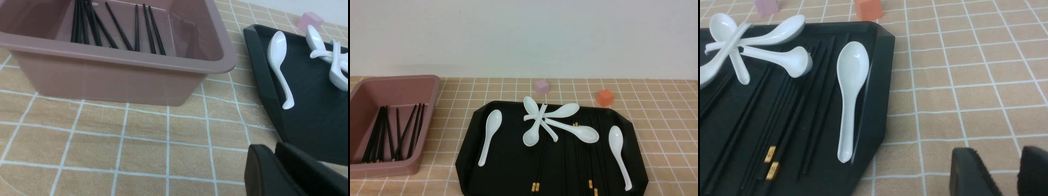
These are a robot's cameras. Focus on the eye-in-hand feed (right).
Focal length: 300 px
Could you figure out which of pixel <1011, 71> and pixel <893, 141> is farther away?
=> Pixel <1011, 71>
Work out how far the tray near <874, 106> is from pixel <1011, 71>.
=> 189 millimetres
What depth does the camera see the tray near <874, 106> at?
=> 328 millimetres
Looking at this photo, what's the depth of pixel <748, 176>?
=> 316 millimetres
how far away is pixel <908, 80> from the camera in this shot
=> 393 millimetres
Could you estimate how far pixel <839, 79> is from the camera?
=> 381 millimetres
